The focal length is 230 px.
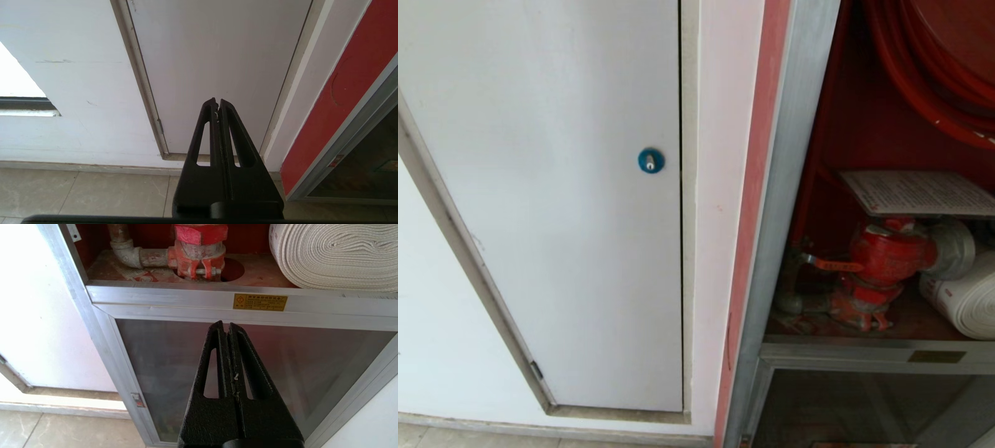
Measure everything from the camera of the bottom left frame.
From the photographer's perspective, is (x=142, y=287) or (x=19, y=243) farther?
(x=19, y=243)

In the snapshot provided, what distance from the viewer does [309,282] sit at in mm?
403

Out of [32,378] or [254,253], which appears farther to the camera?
[32,378]

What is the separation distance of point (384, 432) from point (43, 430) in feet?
4.65

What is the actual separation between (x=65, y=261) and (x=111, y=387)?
2.671 ft

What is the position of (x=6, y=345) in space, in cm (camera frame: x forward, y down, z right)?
(93.1, 3.8, -75.1)

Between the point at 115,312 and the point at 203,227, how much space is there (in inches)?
9.03

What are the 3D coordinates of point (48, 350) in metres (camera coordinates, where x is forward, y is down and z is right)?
(0.932, 0.059, -0.591)

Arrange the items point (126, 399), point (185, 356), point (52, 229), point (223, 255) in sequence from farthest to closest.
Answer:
point (126, 399) → point (185, 356) → point (223, 255) → point (52, 229)

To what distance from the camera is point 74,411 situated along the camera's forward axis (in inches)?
47.70

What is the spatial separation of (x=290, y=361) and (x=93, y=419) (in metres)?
1.11

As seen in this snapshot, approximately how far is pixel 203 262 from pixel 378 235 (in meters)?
0.28

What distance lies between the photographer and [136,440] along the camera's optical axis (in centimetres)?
116.8

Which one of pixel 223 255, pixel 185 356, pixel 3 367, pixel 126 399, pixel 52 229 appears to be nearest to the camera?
pixel 52 229

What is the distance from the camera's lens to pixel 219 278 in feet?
1.42

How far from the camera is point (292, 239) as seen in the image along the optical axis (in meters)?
0.36

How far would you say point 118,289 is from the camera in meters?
0.42

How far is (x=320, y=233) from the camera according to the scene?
35.7 cm

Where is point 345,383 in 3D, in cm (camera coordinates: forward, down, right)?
(56.7, 11.8, 36.6)

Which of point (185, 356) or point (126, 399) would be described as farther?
point (126, 399)

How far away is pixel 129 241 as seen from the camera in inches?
17.30

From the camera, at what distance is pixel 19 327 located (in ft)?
2.77

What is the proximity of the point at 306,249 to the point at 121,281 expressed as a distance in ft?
1.06
